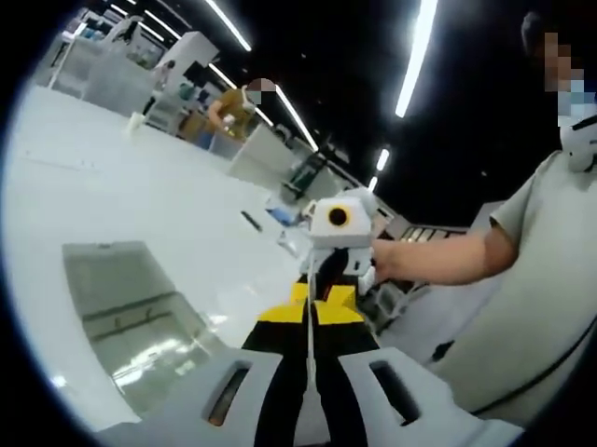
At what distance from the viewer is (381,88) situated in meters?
2.502

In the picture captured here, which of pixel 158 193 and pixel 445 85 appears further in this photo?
pixel 445 85

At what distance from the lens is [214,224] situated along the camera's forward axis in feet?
1.777

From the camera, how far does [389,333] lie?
6.540 ft

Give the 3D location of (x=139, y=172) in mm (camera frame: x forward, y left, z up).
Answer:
(414, 490, 129)

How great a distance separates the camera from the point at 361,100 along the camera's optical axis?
3138 mm

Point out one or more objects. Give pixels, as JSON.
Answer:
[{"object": "sheet", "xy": [310, 326]}, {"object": "big white desk", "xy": [121, 187]}]

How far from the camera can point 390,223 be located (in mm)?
5642

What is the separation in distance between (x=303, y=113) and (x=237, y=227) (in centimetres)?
530.5

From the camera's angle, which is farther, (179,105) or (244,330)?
(179,105)

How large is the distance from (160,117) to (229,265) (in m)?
2.844

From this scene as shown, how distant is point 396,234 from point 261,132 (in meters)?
5.474

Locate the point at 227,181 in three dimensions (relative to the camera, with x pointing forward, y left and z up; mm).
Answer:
(1012, 437, 195)

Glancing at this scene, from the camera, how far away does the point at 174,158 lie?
27.57 inches

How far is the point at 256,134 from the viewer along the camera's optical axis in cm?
110.3

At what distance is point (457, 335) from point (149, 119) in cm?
423.8

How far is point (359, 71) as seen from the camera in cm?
245.5

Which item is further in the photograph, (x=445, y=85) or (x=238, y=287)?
(x=445, y=85)
